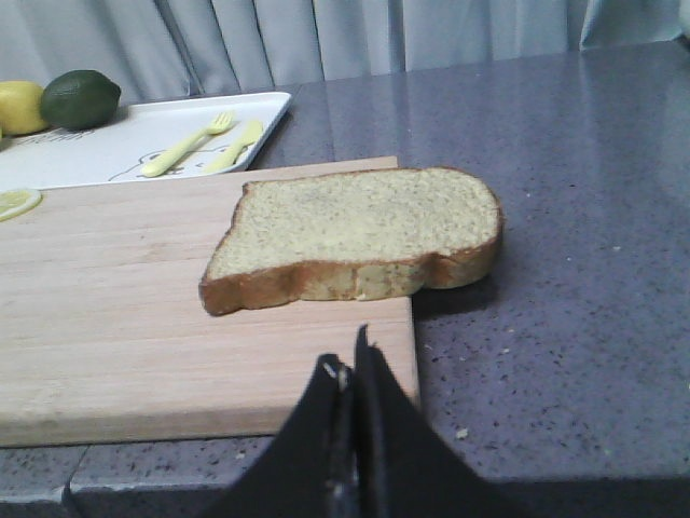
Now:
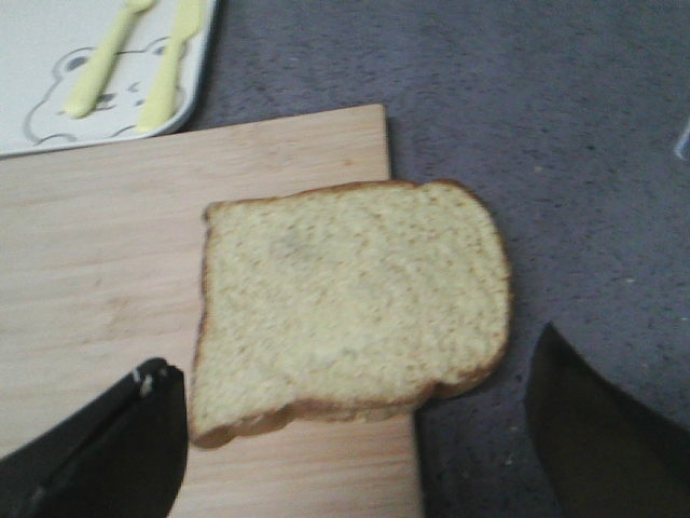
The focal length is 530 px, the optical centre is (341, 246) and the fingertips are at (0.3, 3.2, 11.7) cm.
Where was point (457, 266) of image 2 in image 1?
[453, 202]
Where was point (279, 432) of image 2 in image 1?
[284, 306]
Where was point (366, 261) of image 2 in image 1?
[374, 200]
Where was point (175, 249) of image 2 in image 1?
[213, 221]
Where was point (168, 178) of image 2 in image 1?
[217, 190]
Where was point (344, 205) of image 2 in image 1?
[359, 178]
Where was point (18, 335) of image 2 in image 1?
[64, 261]
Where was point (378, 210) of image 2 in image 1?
[388, 180]
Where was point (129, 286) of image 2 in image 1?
[169, 238]
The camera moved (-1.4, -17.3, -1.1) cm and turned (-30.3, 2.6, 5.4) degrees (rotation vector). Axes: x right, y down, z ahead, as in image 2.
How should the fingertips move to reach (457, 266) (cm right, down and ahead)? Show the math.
In image 1: (453, 202)
Lens distortion: small
Without the rotation = (453, 202) rotated by (30.3, -2.6, -5.4) degrees = (429, -136)
Parallax in y = -136 − 266 = -402 px
Pixels from centre = -136 − 246 = -382 px
Depth = (focal length × move down − pixels from centre × move ahead) / parallax = (530 × (-17.3) − (-382) × (-1.1)) / (-402) = (-9169 − 420.2) / (-402) = -9589.2 / (-402) = 23.9 cm
Right of the camera = (x − centre x) × depth / focal length = (457 − 341) × 23.9 / 530 = 5.2 cm
Down from the camera = (y − centre y) × depth / focal length = (266 − 246) × 23.9 / 530 = 0.9 cm
From the fingertips = (right, down, depth) − fingertips = (5.2, 0.9, 23.9) − (0.3, 3.2, 11.7) = (4.9, -2.3, 12.2) cm
Is that point where the fingertips would close? no
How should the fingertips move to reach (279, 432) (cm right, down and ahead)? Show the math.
In image 1: (284, 306)
Lens distortion: small
Without the rotation = (284, 306) rotated by (30.3, -2.6, -5.4) degrees = (245, 19)
Parallax in y = 19 − 432 = -413 px
Pixels from centre = 19 − 246 = -227 px
Depth = (focal length × move down − pixels from centre × move ahead) / parallax = (530 × (-17.3) − (-227) × (-1.1)) / (-413) = (-9169 − 249.7) / (-413) = -9418.7 / (-413) = 22.8 cm
Right of the camera = (x − centre x) × depth / focal length = (279 − 341) × 22.8 / 530 = -2.7 cm
Down from the camera = (y − centre y) × depth / focal length = (432 − 246) × 22.8 / 530 = 8.0 cm
From the fingertips = (right, down, depth) − fingertips = (-2.7, 8.0, 22.8) − (0.3, 3.2, 11.7) = (-3.0, 4.8, 11.1) cm
Is that point where the fingertips would close? no
